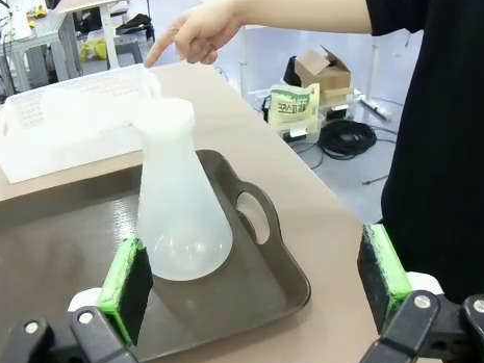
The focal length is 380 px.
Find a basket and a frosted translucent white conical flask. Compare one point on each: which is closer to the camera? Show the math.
Basket: pixel (81, 107), depth ≈ 58.4 cm
Frosted translucent white conical flask: pixel (185, 233), depth ≈ 33.9 cm
Comparison: 33.9 < 58.4
Answer: frosted translucent white conical flask
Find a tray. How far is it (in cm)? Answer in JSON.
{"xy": [28, 251], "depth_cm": 39.8}
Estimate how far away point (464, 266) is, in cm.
32.7
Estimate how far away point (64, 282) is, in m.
0.362
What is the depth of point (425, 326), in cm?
7.5
